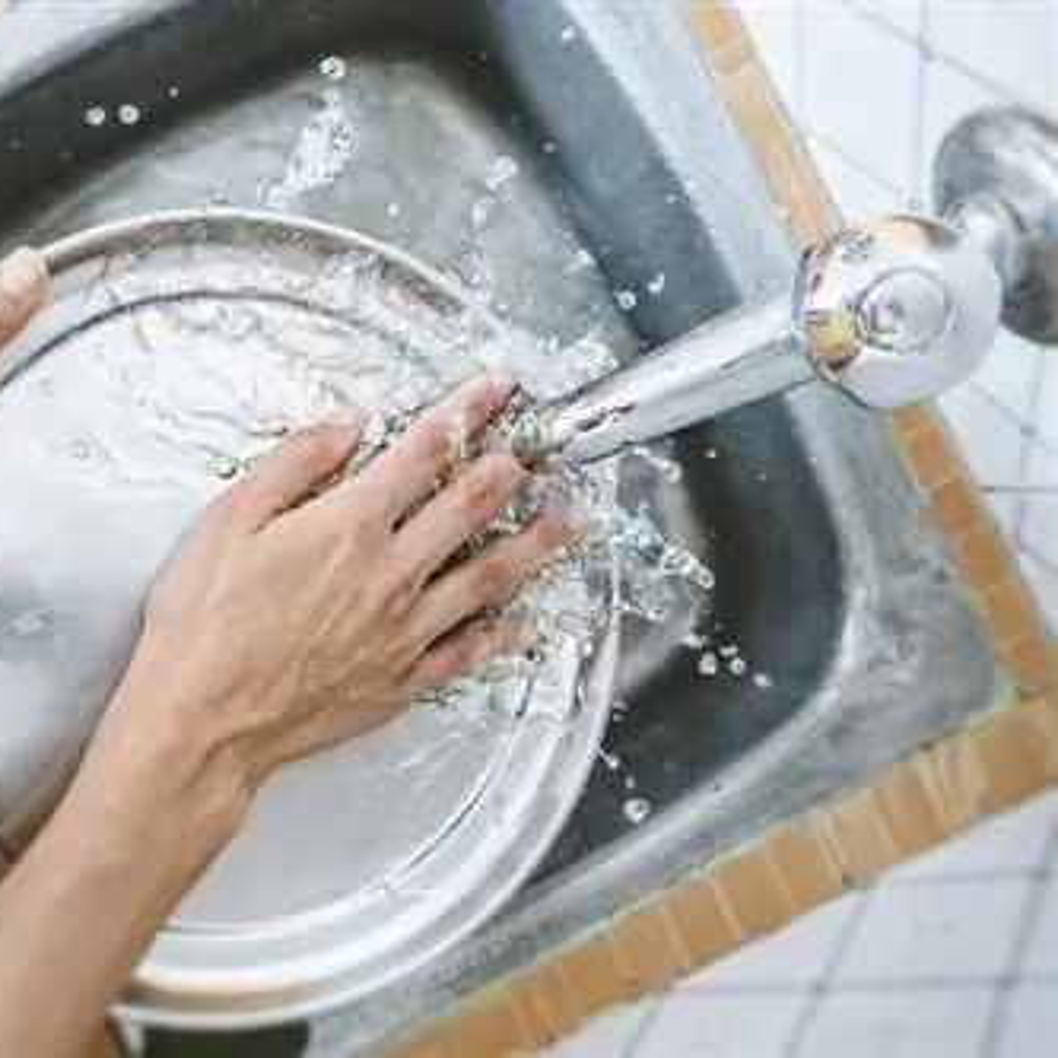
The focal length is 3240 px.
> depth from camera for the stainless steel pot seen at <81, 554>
Estimated at 1113 mm.
